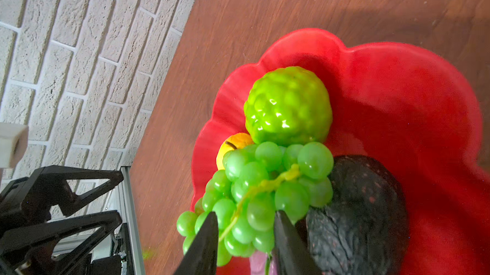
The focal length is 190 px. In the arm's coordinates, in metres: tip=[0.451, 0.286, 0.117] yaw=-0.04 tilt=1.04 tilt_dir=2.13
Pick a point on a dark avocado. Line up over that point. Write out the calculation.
Dark avocado: pixel (358, 230)
Going straight down, the gripper lands at: (259, 218)
Gap right in the picture ≈ 0.038 m
Gap up in the picture ≈ -0.007 m
Picture right, in the arm's axes = (cos(yaw), sin(yaw)) = (cos(-0.04), sin(-0.04)) = (0.999, -0.040)
Picture up, in the arm's axes = (-sin(yaw), cos(yaw)) = (0.040, 0.999)
Move = gap right * picture right + gap up * picture up = 0.038 * (0.999, -0.040) + (-0.007) * (0.040, 0.999) = (0.038, -0.009) m
Goal = tip + move = (0.451, 0.286) + (0.038, -0.009) = (0.489, 0.277) m
Distance to move = sqrt(0.038^2 + (-0.009)^2) = 0.039 m
Lined up already (within 0.02 m)? 0.039 >= 0.02, so no
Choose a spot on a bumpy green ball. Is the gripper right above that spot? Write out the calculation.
Bumpy green ball: pixel (286, 105)
Going straight down, the gripper lands at: (259, 218)
Gap right in the picture ≈ 0.006 m
Gap up in the picture ≈ 0.068 m
Picture right, in the arm's axes = (cos(yaw), sin(yaw)) = (cos(-0.04), sin(-0.04)) = (0.999, -0.040)
Picture up, in the arm's axes = (-sin(yaw), cos(yaw)) = (0.040, 0.999)
Move = gap right * picture right + gap up * picture up = 0.006 * (0.999, -0.040) + 0.068 * (0.040, 0.999) = (0.009, 0.068) m
Goal = tip + move = (0.451, 0.286) + (0.009, 0.068) = (0.460, 0.354) m
Distance to move = sqrt(0.009^2 + 0.068^2) = 0.069 m
Lined up (within 0.02 m)? 0.069 >= 0.02, so no
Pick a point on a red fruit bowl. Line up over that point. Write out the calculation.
Red fruit bowl: pixel (407, 116)
Going straight down, the gripper lands at: (259, 218)
Gap right in the picture ≈ 0.071 m
Gap up in the picture ≈ 0.055 m
Picture right, in the arm's axes = (cos(yaw), sin(yaw)) = (cos(-0.04), sin(-0.04)) = (0.999, -0.040)
Picture up, in the arm's axes = (-sin(yaw), cos(yaw)) = (0.040, 0.999)
Move = gap right * picture right + gap up * picture up = 0.071 * (0.999, -0.040) + 0.055 * (0.040, 0.999) = (0.073, 0.052) m
Goal = tip + move = (0.451, 0.286) + (0.073, 0.052) = (0.524, 0.338) m
Distance to move = sqrt(0.073^2 + 0.052^2) = 0.090 m
Lined up already (within 0.02 m)? 0.090 >= 0.02, so no
